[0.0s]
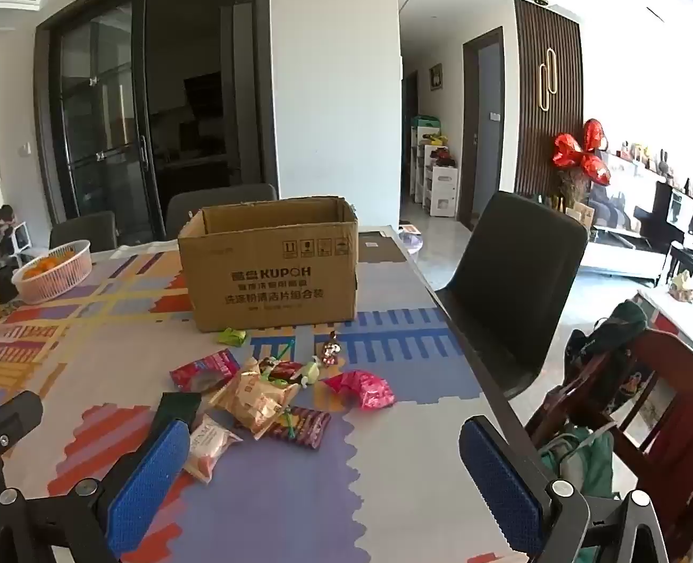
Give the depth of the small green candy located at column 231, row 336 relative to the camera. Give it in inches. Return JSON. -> {"result_in": 16.4}
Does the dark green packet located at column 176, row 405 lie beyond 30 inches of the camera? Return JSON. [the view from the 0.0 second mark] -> {"result": false}
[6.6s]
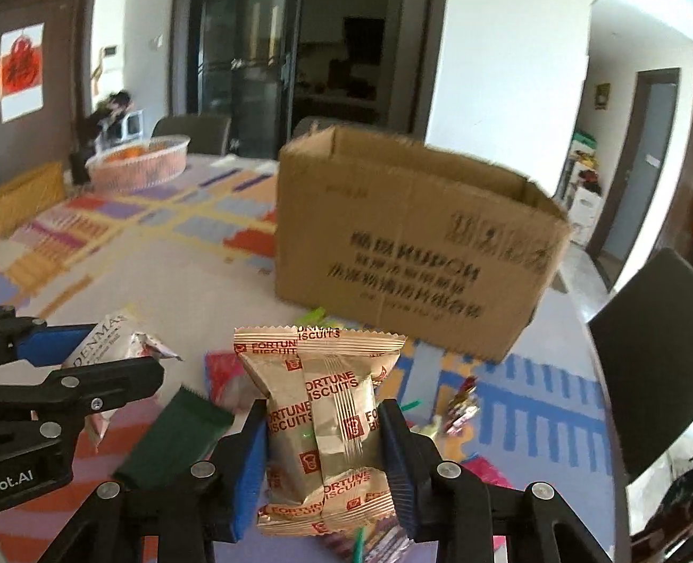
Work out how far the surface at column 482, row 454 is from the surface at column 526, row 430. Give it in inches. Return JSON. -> {"result_in": 2.1}
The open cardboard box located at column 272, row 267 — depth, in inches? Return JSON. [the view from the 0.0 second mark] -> {"result_in": 16.1}
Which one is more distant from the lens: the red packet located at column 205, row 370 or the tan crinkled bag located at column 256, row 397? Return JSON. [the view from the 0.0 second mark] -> {"result": "red packet"}
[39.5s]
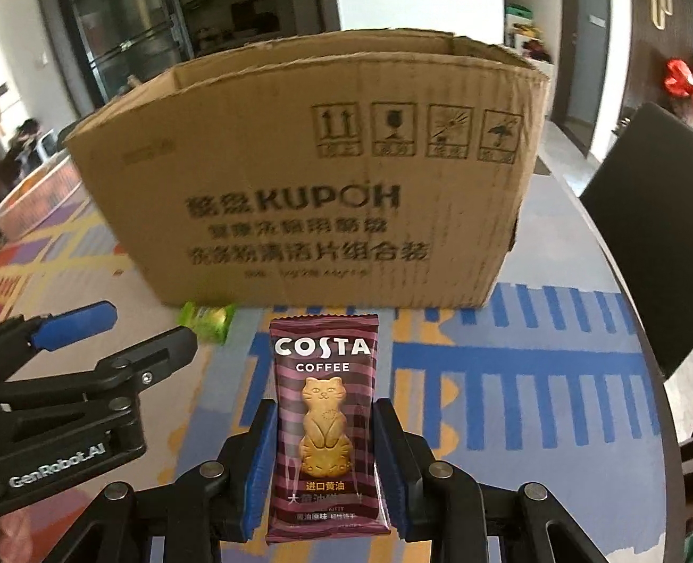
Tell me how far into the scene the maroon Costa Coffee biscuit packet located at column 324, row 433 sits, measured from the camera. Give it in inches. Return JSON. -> {"result_in": 4.3}
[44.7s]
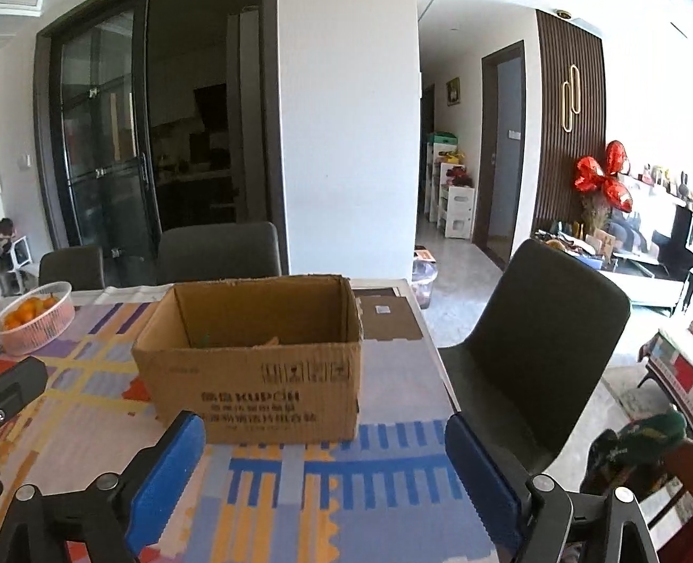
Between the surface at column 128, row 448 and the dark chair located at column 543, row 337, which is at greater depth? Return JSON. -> {"result": "dark chair located at column 543, row 337"}
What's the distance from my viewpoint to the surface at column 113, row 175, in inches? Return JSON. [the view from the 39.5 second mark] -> {"result_in": 5.1}
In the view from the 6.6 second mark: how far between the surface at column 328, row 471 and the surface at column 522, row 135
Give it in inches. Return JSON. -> {"result_in": 56.5}
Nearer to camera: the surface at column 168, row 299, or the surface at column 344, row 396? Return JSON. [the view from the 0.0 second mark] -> {"result": "surface at column 344, row 396"}
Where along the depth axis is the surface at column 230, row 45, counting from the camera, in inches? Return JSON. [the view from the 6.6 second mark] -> {"result_in": 56.8}
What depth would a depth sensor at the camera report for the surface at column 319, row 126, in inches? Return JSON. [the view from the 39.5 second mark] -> {"result_in": 4.6}
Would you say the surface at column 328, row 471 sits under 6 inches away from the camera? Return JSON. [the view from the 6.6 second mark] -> {"result": true}
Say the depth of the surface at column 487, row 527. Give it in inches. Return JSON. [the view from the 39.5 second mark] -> {"result_in": 2.3}
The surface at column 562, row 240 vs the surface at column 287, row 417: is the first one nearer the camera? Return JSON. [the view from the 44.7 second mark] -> {"result": false}
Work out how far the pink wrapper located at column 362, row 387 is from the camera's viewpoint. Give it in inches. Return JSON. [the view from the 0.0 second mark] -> {"result_in": 12.3}
